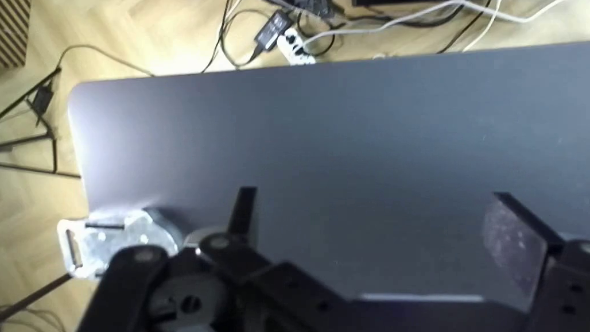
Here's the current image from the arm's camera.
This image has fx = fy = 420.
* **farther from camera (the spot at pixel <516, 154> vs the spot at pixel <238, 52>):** The spot at pixel <238, 52>.
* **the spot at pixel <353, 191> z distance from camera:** 29.8 in.
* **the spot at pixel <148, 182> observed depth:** 34.4 in.
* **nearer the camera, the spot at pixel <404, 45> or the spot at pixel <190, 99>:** The spot at pixel <190, 99>.
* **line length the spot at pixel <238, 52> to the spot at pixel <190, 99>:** 39.1 in.
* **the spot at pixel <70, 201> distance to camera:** 74.9 in.
